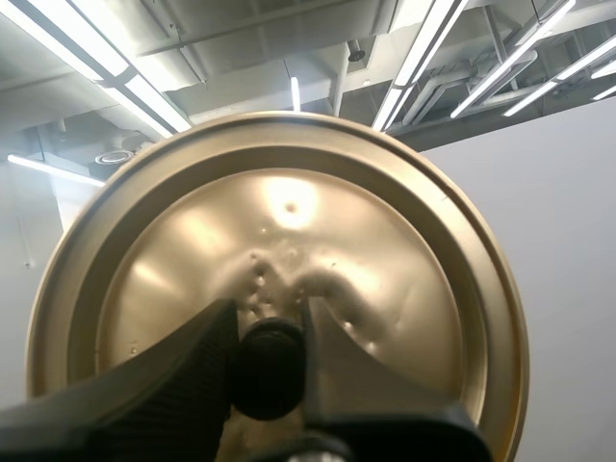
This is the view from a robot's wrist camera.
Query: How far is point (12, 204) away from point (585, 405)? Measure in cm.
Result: 408.5 cm.
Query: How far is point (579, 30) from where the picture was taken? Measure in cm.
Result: 434.7 cm.
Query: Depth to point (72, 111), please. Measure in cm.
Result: 258.2 cm.
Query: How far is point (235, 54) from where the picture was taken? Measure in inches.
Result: 93.0 in.
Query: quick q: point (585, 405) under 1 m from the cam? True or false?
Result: True.
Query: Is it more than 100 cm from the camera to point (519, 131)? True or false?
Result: False.
